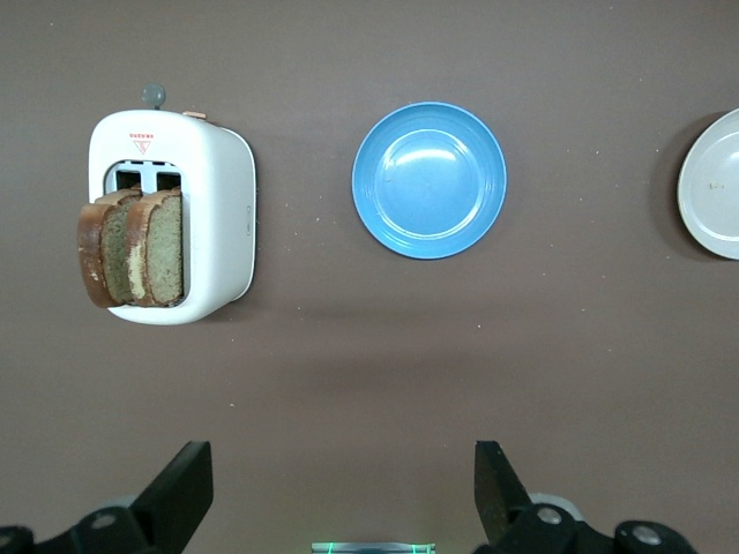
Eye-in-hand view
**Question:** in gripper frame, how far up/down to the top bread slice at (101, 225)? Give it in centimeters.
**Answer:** Up: 9 cm.

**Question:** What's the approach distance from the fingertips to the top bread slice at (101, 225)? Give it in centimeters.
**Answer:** 23 cm.

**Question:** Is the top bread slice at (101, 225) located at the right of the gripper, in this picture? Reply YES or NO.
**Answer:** NO.

